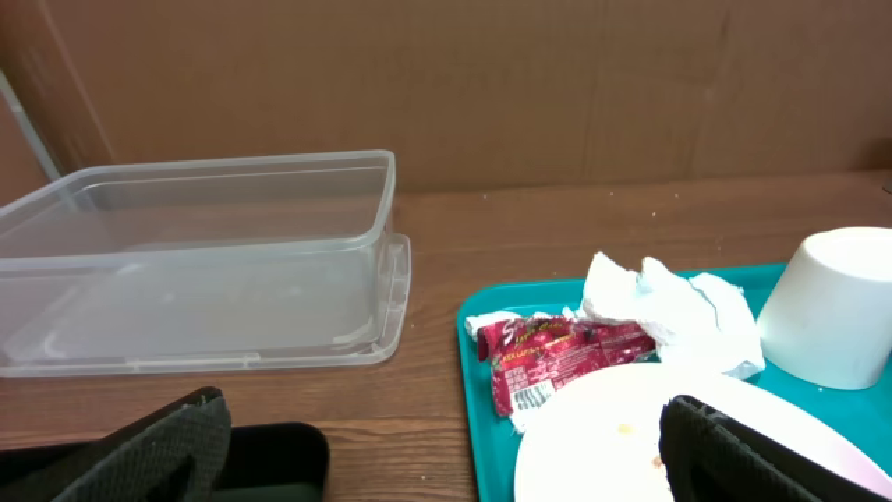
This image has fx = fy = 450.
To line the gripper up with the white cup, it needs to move 9 inches to the right.
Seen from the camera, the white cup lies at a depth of 11 inches.
